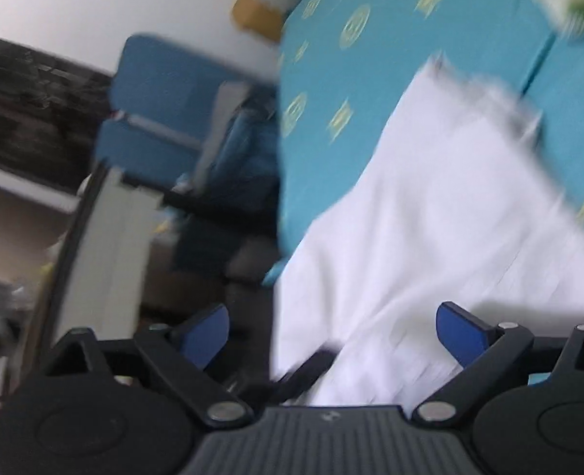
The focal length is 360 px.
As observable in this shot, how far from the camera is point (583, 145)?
0.506 feet

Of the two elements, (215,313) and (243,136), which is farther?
(243,136)

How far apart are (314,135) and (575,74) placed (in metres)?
0.395

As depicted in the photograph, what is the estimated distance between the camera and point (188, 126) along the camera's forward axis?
139.3 centimetres

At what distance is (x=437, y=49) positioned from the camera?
0.302 meters

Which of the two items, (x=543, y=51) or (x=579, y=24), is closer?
(x=579, y=24)

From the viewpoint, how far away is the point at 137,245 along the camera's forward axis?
2.498 feet

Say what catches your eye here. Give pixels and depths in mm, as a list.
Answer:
- blue chair [167,82]: 1261 mm
- white garment [448,194]: 208 mm

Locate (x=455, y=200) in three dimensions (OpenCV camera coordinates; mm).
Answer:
(99, -22, 202)

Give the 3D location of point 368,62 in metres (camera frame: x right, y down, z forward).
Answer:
(0.098, -0.233, 0.430)

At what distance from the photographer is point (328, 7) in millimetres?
664

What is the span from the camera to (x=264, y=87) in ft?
4.096

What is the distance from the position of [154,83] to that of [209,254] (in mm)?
717

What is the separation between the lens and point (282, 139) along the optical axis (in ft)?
2.154

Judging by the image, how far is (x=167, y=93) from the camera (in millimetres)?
1288

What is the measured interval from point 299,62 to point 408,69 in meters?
0.435

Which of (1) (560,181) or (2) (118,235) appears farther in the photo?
(2) (118,235)

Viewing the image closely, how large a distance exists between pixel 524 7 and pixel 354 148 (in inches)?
9.69
